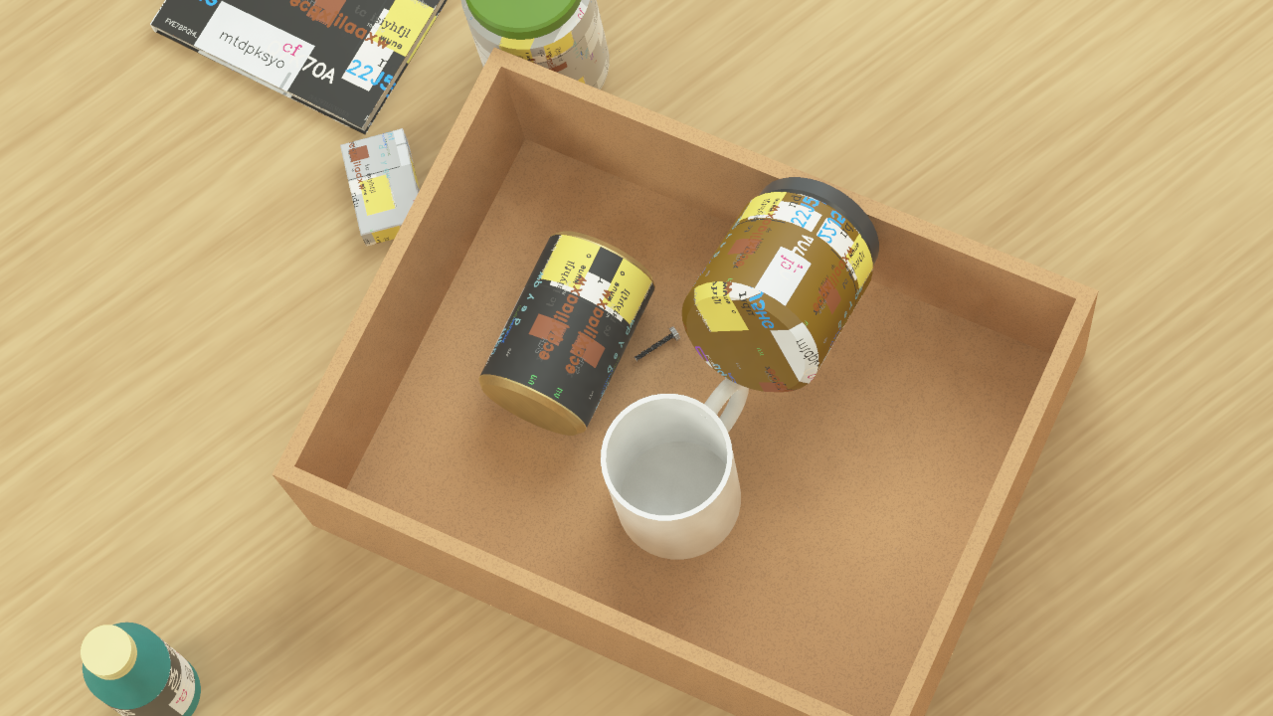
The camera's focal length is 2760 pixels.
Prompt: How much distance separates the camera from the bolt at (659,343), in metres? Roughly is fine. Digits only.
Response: 1.8

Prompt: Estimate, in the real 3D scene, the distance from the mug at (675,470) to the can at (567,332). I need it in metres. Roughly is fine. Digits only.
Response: 0.1

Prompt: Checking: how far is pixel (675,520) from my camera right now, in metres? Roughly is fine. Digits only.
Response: 1.6

